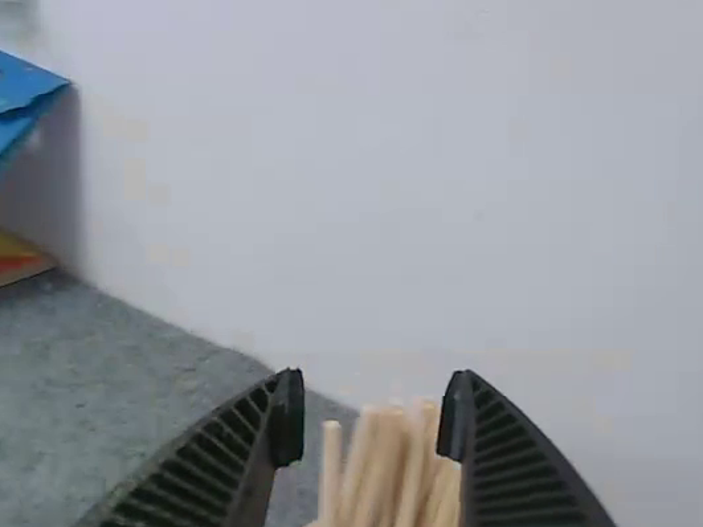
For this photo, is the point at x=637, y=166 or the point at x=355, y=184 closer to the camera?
Closer: the point at x=637, y=166
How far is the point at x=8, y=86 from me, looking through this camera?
About 51.4 cm.
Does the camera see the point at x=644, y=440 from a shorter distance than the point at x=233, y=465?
nope
